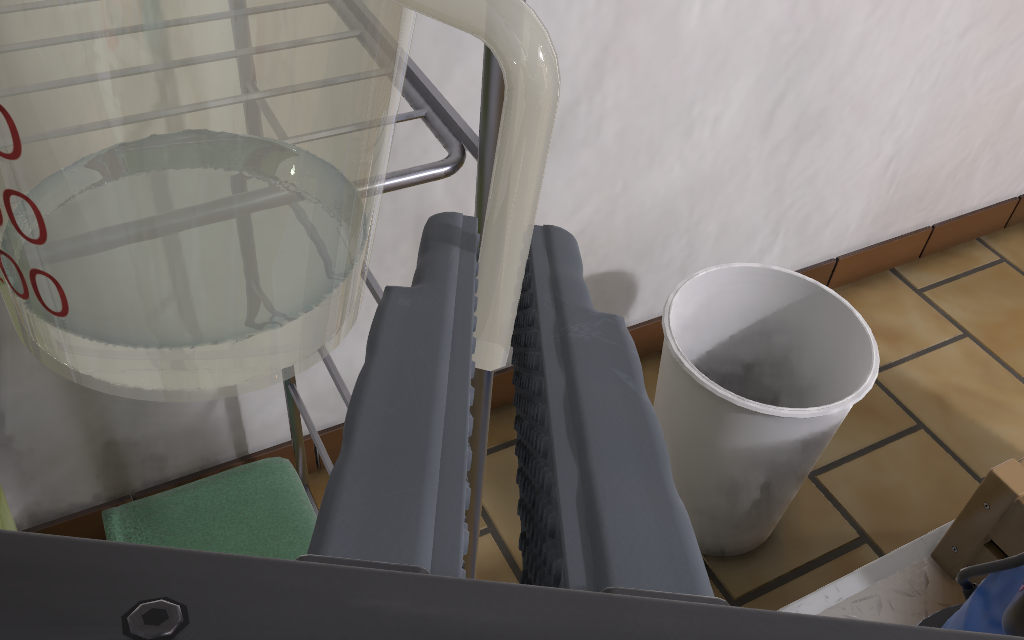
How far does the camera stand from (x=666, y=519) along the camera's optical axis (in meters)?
0.109

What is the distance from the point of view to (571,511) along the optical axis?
10.9cm

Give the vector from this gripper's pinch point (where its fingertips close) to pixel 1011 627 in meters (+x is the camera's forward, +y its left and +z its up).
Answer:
(0.243, -0.246, -0.161)

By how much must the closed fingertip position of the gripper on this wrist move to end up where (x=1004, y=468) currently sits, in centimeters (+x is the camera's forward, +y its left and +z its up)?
(54.4, -40.2, -13.1)

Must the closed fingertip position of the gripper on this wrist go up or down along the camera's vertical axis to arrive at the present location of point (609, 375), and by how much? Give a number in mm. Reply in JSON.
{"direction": "down", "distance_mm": 20}

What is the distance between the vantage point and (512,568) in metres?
1.105

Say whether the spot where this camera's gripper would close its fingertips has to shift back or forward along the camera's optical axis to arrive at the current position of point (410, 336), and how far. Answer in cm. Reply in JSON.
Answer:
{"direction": "back", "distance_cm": 6.5}

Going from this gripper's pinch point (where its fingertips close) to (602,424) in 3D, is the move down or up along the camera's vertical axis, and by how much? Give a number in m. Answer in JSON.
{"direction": "down", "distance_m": 0.025}

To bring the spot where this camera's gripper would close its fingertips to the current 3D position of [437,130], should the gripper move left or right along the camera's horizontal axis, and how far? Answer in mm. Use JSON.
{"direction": "left", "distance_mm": 26}

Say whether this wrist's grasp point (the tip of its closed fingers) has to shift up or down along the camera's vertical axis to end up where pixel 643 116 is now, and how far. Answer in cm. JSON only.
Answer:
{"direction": "up", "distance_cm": 21.9}

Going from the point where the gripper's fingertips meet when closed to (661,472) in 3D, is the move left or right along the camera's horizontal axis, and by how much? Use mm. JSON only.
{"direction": "right", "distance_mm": 23}

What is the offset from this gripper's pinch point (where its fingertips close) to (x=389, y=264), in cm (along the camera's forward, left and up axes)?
(80.8, 13.0, 4.9)

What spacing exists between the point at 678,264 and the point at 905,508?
0.433 meters

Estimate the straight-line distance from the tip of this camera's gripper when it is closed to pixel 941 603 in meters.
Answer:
0.751

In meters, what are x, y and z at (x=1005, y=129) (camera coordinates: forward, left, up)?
(1.458, -0.774, 0.299)

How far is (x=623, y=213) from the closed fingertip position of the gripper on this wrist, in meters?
0.959

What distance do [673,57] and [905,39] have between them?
1.237ft

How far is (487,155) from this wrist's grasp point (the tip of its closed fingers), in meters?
0.140

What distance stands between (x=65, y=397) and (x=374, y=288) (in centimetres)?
53.4

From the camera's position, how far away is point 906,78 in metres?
1.246
